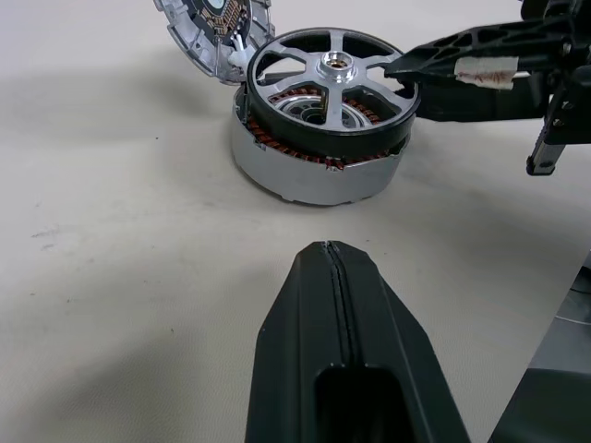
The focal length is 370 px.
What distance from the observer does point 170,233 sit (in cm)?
15.6

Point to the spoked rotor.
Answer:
[332,84]

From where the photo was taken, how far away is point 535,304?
15.9 cm

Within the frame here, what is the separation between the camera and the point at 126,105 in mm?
215

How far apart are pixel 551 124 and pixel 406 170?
0.241ft

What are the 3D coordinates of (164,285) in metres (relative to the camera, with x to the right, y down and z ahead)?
(-0.049, 0.024, 0.139)

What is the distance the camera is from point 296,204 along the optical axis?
0.180 metres

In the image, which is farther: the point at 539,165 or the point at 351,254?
the point at 539,165

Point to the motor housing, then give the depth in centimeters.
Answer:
(314, 171), 16.1 centimeters

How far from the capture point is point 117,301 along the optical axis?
0.131m

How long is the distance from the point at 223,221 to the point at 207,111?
9.2 centimetres

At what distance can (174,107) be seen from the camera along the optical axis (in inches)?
8.70

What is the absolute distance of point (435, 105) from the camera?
7.25 inches

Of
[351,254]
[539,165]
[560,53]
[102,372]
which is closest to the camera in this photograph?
[351,254]

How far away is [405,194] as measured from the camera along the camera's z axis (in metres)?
0.195

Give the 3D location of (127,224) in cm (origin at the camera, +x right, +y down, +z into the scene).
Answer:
(-7.2, 0.1, 15.6)

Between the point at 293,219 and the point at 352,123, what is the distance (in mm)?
56

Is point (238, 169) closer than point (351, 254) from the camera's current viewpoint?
No

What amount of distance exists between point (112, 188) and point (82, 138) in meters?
0.044
